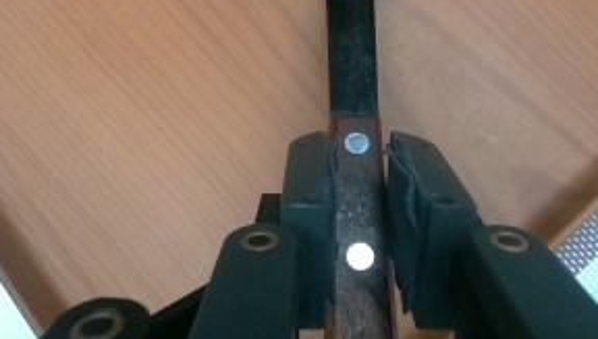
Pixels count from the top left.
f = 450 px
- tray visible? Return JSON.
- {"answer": true}
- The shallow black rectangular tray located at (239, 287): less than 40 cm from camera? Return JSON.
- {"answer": null}
